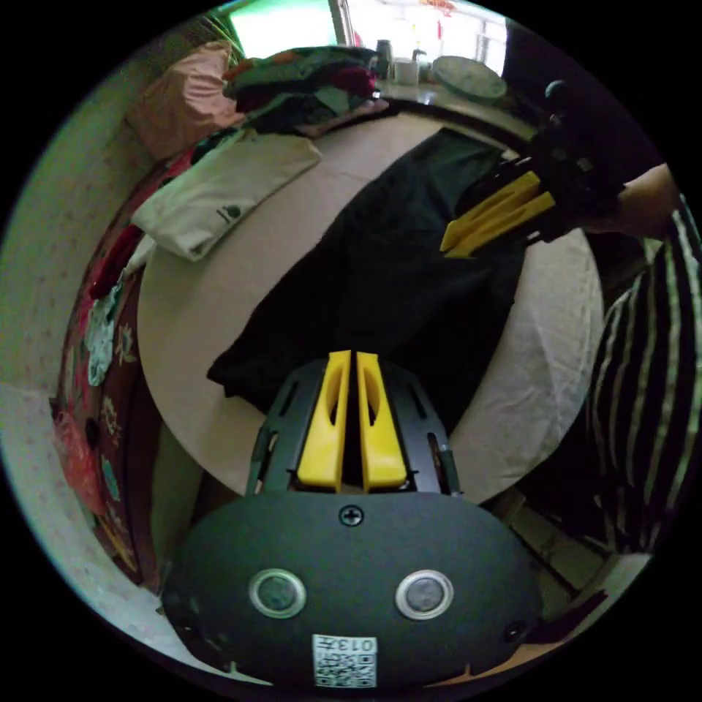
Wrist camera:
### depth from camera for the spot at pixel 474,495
0.194 m

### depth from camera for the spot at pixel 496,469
0.197 m

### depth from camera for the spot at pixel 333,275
0.248 m

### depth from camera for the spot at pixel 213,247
0.306 m

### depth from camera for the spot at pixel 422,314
0.227 m

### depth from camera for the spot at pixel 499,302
0.226 m

